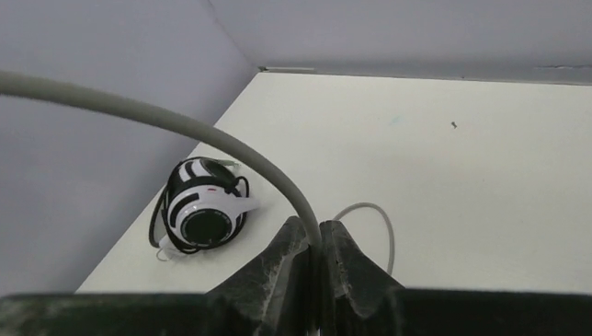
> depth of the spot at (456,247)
35.9cm
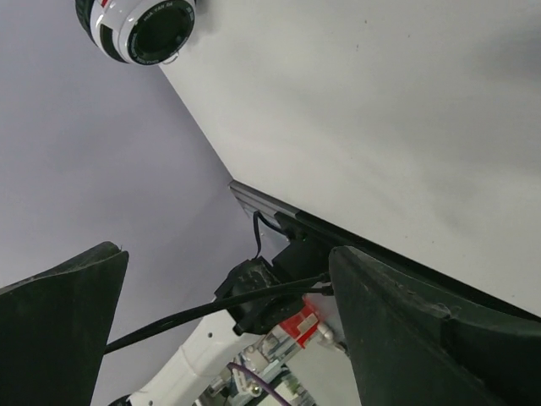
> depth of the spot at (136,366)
71.0cm
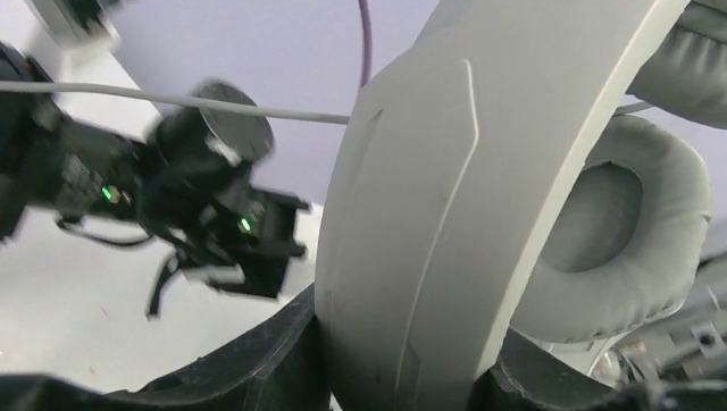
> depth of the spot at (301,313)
11.5cm
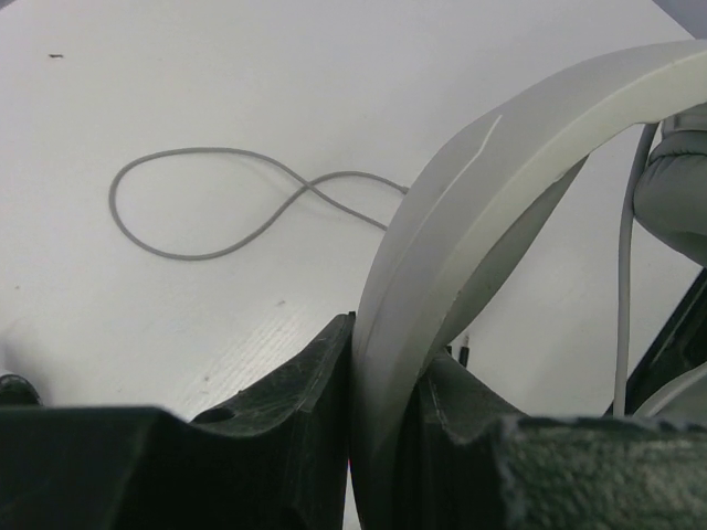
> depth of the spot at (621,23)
56.4cm
